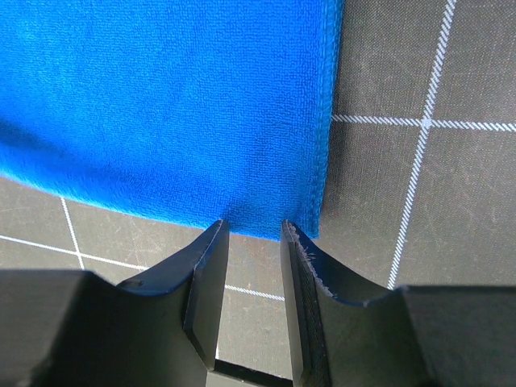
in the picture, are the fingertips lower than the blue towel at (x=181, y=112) Yes
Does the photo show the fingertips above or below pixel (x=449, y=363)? Above
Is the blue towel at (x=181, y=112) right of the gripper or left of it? Left
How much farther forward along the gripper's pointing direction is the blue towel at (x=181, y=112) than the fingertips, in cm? ~4.3cm
